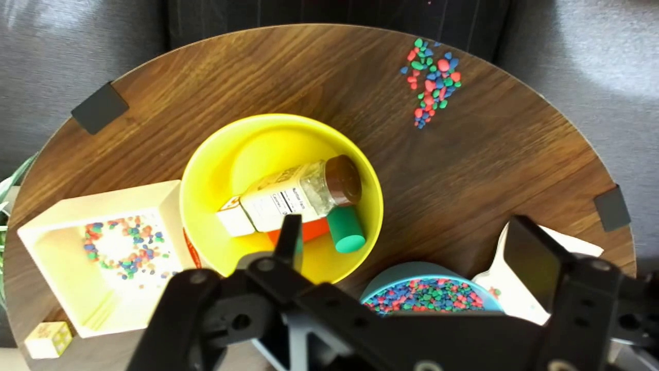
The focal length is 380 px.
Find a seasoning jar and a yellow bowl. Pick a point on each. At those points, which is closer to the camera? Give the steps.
Seasoning jar: at (314, 187), depth: about 31.8 cm
Yellow bowl: at (266, 143), depth: about 36.6 cm
Compare the depths: 31.8 < 36.6
Closer: seasoning jar
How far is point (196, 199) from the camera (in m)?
0.343
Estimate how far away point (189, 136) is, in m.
0.368
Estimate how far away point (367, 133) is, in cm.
36.8
